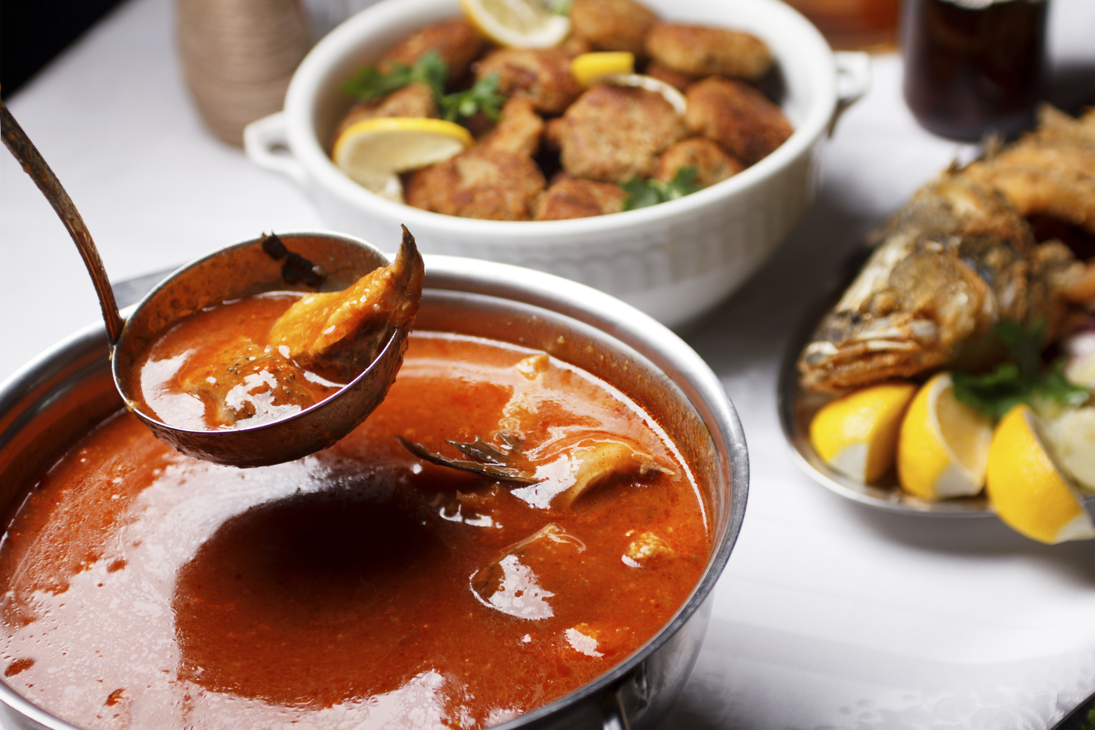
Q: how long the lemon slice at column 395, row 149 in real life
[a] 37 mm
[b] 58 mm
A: b
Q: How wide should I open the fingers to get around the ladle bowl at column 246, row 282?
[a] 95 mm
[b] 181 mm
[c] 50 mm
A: a
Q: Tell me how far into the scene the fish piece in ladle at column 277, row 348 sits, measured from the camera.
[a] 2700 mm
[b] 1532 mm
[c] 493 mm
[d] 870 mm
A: c
